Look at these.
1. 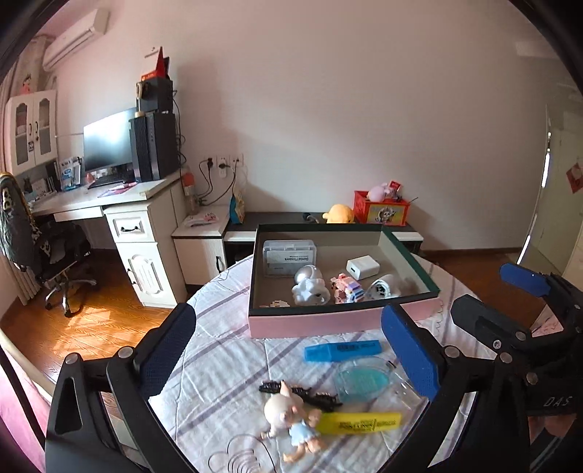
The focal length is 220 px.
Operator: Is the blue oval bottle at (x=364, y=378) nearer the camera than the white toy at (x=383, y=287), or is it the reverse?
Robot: The blue oval bottle.
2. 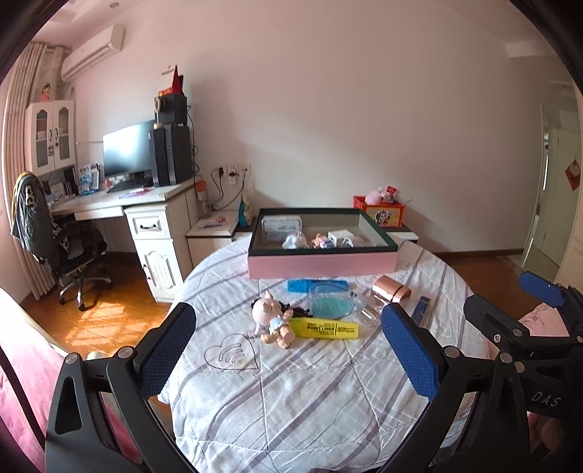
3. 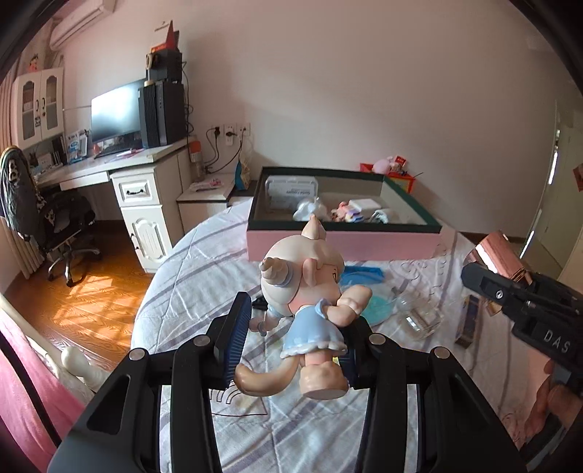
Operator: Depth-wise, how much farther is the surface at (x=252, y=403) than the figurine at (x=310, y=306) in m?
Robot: 0.05 m.
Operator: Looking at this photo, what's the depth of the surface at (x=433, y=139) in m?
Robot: 1.27 m.
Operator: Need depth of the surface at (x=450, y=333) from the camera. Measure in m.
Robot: 0.19 m.
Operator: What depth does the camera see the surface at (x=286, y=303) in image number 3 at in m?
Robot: 0.10 m.
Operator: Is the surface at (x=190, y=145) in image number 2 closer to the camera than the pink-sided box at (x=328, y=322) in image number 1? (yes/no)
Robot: No.
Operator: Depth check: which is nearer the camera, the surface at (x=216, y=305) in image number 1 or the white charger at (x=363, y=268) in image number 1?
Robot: The surface at (x=216, y=305) in image number 1.
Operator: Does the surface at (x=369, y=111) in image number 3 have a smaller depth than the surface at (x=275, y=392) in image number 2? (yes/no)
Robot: No.
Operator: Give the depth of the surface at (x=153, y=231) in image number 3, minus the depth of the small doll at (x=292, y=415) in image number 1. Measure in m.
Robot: 0.90 m.
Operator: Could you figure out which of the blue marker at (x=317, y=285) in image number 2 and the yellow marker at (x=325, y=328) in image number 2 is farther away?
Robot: The blue marker.
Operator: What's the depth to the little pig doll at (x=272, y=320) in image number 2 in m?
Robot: 0.27 m.
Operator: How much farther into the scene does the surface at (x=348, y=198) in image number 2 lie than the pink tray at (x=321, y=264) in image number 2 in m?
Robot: 1.18 m.
